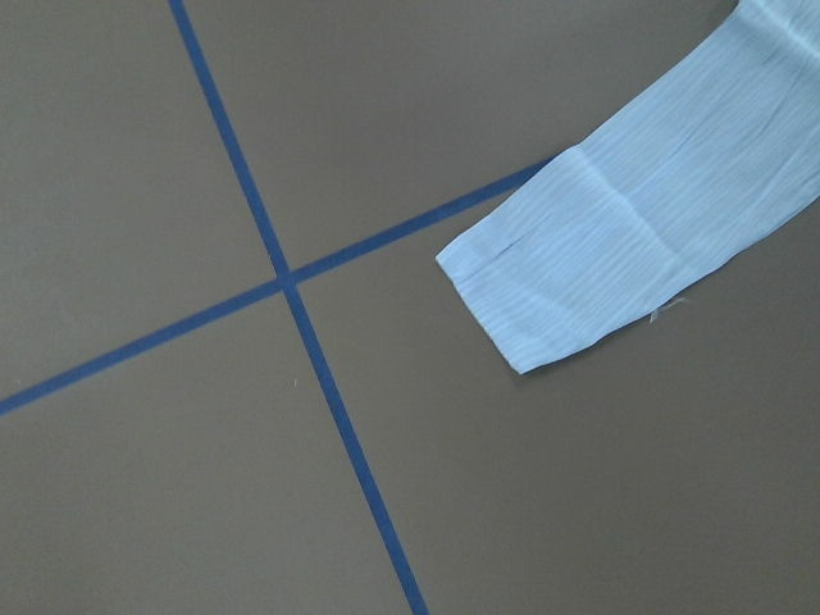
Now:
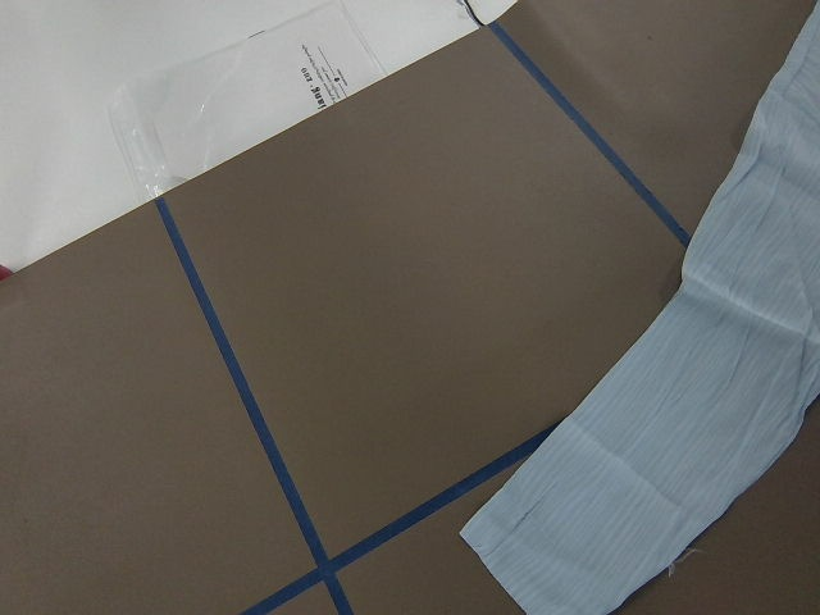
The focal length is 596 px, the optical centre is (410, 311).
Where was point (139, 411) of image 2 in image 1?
[75, 88]
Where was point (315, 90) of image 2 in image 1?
out of view
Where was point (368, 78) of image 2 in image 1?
out of view
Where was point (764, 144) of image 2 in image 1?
out of view
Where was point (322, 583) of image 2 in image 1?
[281, 294]
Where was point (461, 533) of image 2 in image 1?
[437, 258]
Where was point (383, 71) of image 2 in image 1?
out of view
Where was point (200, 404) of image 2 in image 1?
[149, 87]
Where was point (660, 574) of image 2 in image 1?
[641, 319]
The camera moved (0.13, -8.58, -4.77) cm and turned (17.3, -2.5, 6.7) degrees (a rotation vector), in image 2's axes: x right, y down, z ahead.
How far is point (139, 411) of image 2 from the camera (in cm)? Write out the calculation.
Same point in image 1: (75, 88)
Lens distortion: small
Corrected for the turn = (75, 88) rotated by (-17.3, 2.5, -6.7) degrees = (113, 315)
Parallax in y = 315 - 411 = -96 px
Pixels from centre = 315 - 311 = 4 px
Depth = (focal length * move down - pixels from centre * move ahead) / parallax = (596 * (-8.58) - 4 * (-4.77)) / (-96) = (-5113.68 - (-19.08)) / (-96) = -5094.6 / (-96) = 53.1 cm
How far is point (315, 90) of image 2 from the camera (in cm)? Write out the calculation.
Same point in image 1: out of view, so can't triangulate
Depth by eye: about 77.1 cm
